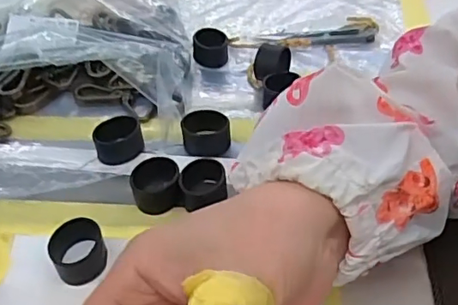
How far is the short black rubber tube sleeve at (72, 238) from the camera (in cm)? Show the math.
Edges: (78, 217), (77, 286)
Real size ≈ 3.6 cm
Size in the image = sqrt((78 - 77)^2 + (286 - 217)^2) = 69 px
Focal length ≈ 530 px
Distance = focal length * real size / size in the image = 530 * 3.6 / 69 = 27.7 cm
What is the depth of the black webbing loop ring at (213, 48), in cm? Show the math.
Edges: (211, 27), (211, 68)
Real size ≈ 3.2 cm
Size in the image = 68 - 27 = 41 px
Distance = focal length * real size / size in the image = 530 * 3.2 / 41 = 41.4 cm
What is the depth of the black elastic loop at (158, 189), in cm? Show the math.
Edges: (154, 157), (154, 214)
Real size ≈ 3.3 cm
Size in the image = 214 - 157 = 57 px
Distance = focal length * real size / size in the image = 530 * 3.3 / 57 = 30.7 cm
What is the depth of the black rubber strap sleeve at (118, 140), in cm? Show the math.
Edges: (92, 140), (144, 140)
Real size ≈ 3.3 cm
Size in the image = 144 - 92 = 52 px
Distance = focal length * real size / size in the image = 530 * 3.3 / 52 = 33.6 cm
